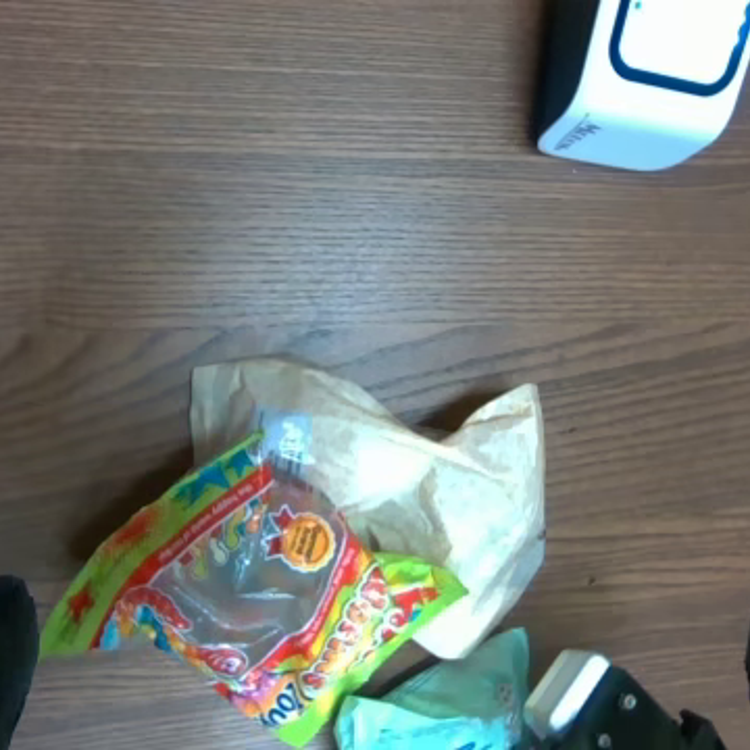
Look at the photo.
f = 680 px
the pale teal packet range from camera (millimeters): 369
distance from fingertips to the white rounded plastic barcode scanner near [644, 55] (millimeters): 327
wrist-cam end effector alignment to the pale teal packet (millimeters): right 37; down 254
